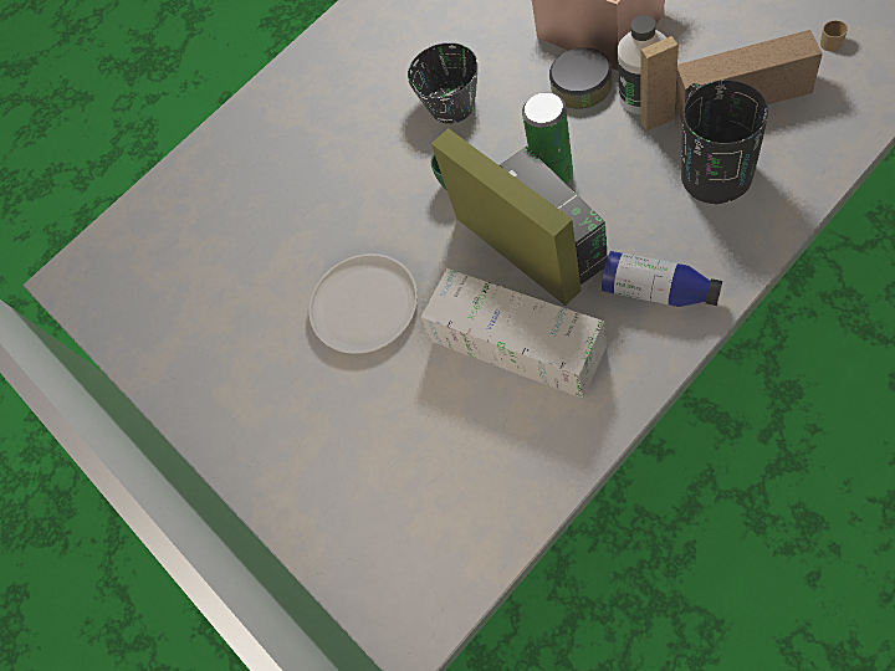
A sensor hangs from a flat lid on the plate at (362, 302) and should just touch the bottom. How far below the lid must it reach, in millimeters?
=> 12 millimeters
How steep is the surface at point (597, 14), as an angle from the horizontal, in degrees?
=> 90°
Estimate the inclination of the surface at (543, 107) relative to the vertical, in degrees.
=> 90°
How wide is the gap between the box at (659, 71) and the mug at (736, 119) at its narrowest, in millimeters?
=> 24 millimeters
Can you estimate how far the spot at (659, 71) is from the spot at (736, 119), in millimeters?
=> 112 millimeters
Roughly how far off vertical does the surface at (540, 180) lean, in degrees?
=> 90°
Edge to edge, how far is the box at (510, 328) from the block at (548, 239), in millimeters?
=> 34 millimeters
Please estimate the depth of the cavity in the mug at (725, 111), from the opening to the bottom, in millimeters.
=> 117 millimeters
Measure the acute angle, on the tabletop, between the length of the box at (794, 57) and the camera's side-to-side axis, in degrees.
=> 9°
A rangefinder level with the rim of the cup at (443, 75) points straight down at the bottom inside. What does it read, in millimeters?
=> 65 millimeters
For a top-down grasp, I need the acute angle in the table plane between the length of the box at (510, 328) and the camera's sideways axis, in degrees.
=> 27°
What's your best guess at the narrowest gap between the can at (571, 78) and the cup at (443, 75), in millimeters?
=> 99 millimeters
